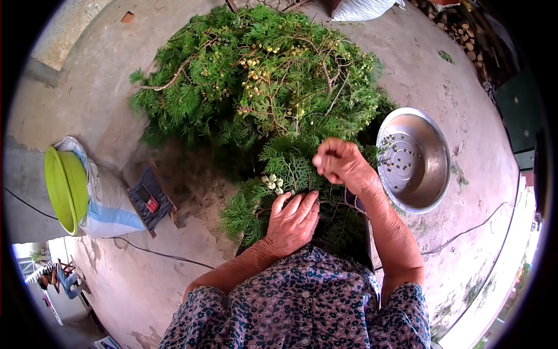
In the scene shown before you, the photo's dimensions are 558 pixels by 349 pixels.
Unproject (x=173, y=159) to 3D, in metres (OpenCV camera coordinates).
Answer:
(-0.553, -0.078, 0.851)

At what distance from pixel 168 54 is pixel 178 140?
46.6 centimetres

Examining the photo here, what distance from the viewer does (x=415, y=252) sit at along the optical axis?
220 millimetres

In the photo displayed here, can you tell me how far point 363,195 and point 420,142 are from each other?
738mm

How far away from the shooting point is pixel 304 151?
355 mm

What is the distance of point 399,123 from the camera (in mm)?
697

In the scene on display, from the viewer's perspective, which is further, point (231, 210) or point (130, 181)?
point (130, 181)

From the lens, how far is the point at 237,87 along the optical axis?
53.8 cm

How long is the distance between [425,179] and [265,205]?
0.833m

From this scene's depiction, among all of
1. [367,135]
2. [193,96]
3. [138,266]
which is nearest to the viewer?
[193,96]

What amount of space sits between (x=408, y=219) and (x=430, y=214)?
0.178 metres

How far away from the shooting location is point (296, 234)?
0.958 feet

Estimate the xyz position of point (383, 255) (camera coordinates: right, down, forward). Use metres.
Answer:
(0.200, 0.151, 0.262)

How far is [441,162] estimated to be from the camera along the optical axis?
0.602m

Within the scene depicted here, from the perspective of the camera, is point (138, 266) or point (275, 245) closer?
point (275, 245)

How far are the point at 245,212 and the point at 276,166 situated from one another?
11.1 centimetres

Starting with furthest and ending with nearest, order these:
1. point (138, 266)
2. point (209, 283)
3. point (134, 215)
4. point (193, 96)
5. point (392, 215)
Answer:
point (138, 266) > point (134, 215) > point (193, 96) > point (209, 283) > point (392, 215)

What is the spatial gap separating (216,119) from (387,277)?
0.761 meters

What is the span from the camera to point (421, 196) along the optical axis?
0.615m

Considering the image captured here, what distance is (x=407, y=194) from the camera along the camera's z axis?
670 mm

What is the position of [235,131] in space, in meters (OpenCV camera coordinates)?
(-0.161, -0.171, 0.702)

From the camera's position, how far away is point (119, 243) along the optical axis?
2.901 feet

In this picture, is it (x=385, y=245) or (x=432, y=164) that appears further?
(x=432, y=164)
